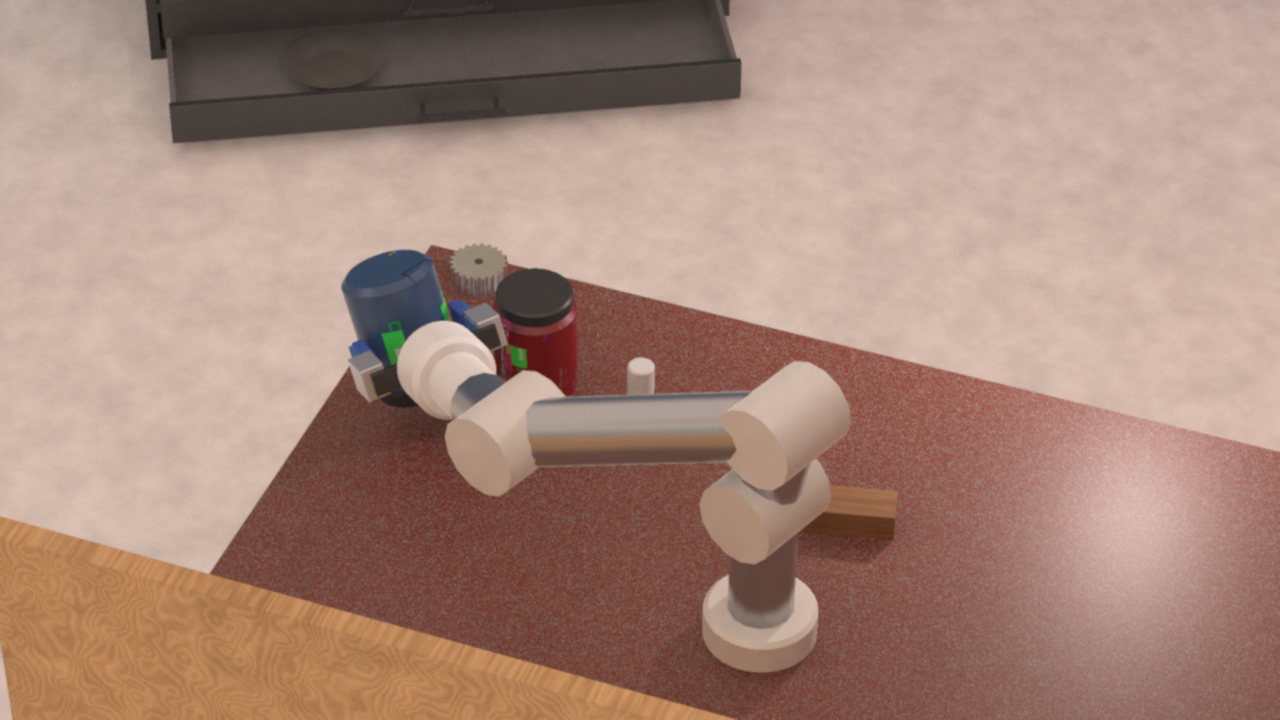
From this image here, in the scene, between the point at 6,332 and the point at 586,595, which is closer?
the point at 586,595

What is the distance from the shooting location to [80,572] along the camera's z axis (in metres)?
2.538

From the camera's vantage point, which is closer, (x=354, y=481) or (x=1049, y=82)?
(x=354, y=481)

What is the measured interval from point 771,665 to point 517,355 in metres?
0.403

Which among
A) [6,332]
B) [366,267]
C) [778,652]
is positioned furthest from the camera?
[6,332]

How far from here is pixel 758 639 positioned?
9.411ft

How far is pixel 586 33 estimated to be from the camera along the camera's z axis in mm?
5112

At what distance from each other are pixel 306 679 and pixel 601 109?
2.528 meters

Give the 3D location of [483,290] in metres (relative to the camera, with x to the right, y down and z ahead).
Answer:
(-0.148, -0.066, 3.257)

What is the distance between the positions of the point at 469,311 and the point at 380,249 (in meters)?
1.733

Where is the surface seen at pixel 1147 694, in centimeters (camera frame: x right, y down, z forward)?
(42.4, 27.9, 287.3)

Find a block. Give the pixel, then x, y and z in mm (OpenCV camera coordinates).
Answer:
[857, 513], at (190, 134, 3000)

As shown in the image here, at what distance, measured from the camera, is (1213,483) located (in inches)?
120.96

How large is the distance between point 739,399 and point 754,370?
1.431 ft

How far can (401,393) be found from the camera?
3.059 metres

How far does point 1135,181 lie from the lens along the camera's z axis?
488.0 cm

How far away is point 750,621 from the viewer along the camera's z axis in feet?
9.432

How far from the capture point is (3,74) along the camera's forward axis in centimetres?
505.0
